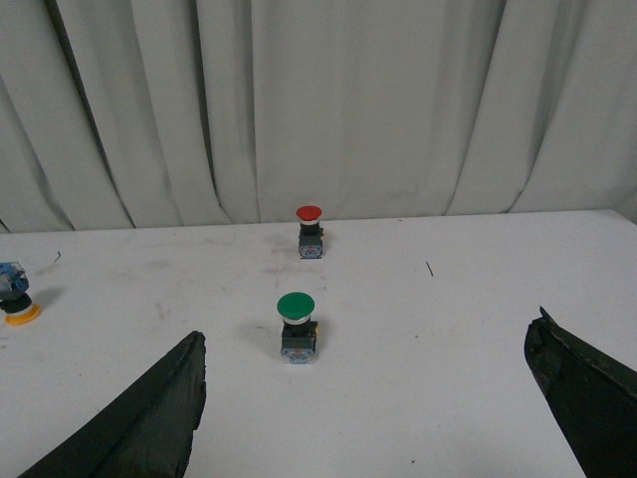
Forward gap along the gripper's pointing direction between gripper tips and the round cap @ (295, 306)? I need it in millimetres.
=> The round cap @ (295, 306): 239 mm.
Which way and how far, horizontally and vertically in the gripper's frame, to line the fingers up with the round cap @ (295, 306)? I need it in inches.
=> Move the gripper 1.3 in left and 7.3 in down.
